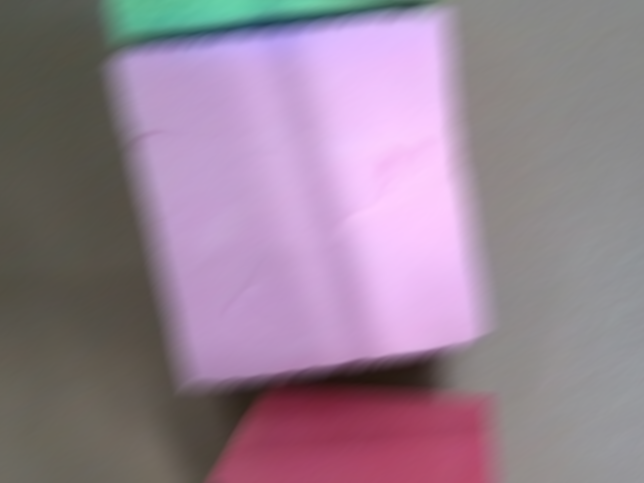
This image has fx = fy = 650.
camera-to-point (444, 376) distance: 7 inches.
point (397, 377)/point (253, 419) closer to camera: Point (253, 419).
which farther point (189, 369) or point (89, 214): Point (89, 214).
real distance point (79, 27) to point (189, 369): 4 inches.
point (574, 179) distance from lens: 7 inches.
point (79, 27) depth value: 8 inches.
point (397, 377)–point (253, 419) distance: 2 inches.
